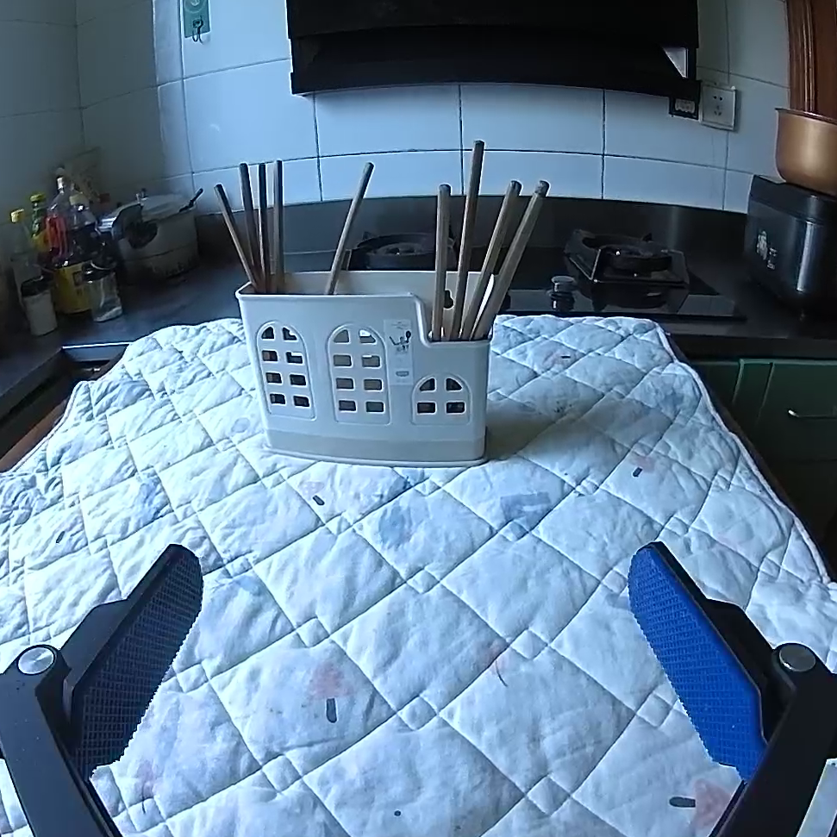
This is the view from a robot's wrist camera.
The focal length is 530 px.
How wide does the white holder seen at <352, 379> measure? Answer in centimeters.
Approximately 18.6cm.

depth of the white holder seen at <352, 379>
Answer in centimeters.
40.3cm, roughly.

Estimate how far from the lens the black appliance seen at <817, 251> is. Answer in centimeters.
It's roughly 70.0cm from the lens.

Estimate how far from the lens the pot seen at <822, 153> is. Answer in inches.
I'd say 25.8in.

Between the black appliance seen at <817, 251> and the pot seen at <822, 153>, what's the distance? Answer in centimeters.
Estimated: 18.5cm.

